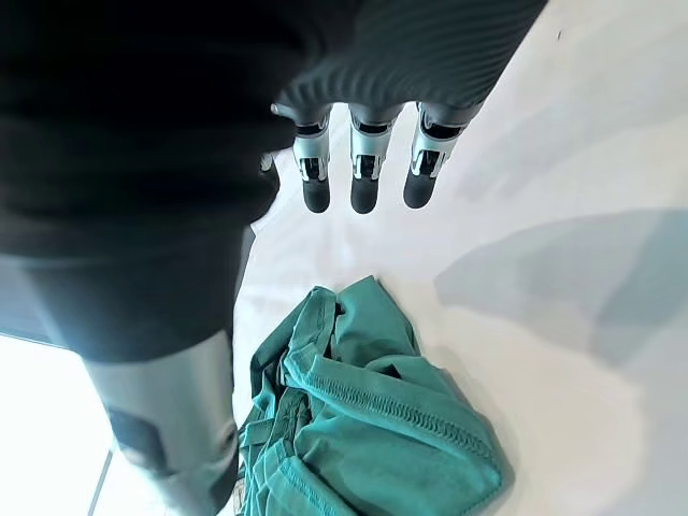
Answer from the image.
(1) Please report the distance between the lens and the point at (430, 155).
Solution: 13.6 cm
(2) distance camera the point at (92, 324)
Solution: 4.7 cm
(3) If I'm looking through this camera, how far away is the point at (342, 72)?
Solution: 6.8 cm
